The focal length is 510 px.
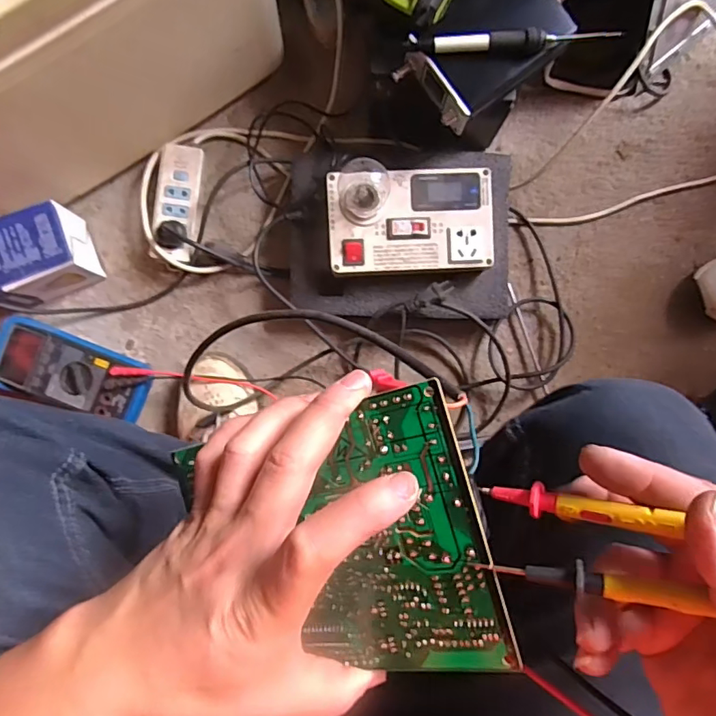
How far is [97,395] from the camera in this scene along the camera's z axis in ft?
2.180

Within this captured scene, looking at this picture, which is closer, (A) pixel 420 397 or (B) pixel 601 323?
(A) pixel 420 397

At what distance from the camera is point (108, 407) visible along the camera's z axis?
0.664 metres

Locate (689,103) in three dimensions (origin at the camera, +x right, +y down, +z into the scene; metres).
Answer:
(0.475, -0.364, 0.737)

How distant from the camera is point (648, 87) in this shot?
28.44 inches

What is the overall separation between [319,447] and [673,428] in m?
0.192

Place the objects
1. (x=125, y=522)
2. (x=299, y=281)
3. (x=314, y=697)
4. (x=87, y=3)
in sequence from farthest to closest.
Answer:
(x=299, y=281)
(x=87, y=3)
(x=125, y=522)
(x=314, y=697)

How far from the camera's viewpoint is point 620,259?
71.8 centimetres

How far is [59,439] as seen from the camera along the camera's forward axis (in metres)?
0.311

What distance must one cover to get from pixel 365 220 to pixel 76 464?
431mm

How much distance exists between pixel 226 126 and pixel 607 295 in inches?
22.96

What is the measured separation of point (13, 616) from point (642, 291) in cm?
77.4

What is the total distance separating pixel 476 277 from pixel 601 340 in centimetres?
21.3

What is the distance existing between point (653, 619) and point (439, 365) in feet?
1.639

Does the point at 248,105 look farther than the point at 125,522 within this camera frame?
Yes

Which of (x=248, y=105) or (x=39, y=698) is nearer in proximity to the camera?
(x=39, y=698)

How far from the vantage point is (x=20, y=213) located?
639mm

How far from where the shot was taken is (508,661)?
210mm

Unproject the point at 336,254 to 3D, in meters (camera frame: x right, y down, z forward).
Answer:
(-0.025, -0.124, 0.626)

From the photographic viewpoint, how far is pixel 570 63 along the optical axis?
2.255 feet

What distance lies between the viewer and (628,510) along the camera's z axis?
19.9cm

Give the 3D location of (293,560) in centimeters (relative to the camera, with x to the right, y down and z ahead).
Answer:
(-2.3, 7.3, 18.3)

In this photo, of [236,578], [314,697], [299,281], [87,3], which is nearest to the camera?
[236,578]
